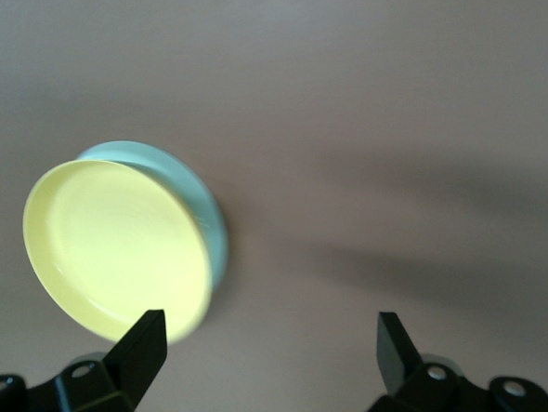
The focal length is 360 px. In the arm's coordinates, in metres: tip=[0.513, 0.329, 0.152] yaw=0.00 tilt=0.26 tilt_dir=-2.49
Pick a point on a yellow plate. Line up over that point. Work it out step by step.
Yellow plate: at (116, 249)
Where the gripper would land: (322, 212)
Gap right in the image ≈ -0.195 m
Gap up in the image ≈ -0.043 m
Image right, in the arm's axes = (cos(yaw), sin(yaw)) = (cos(0.00), sin(0.00)) = (1.000, 0.000)
Image up, in the arm's axes = (-sin(yaw), cos(yaw)) = (0.000, 1.000)
Move = gap right · image right + gap up · image up = -0.195 · (1.000, 0.000) + (-0.043) · (0.000, 1.000) = (-0.195, -0.043) m
New position = tip + move = (0.513, 0.329) + (-0.195, -0.043) = (0.318, 0.286) m
Distance to move = √((-0.195)² + (-0.043)²) = 0.200 m
Already lined up (within 0.02 m)? 0.200 ≥ 0.02, so no
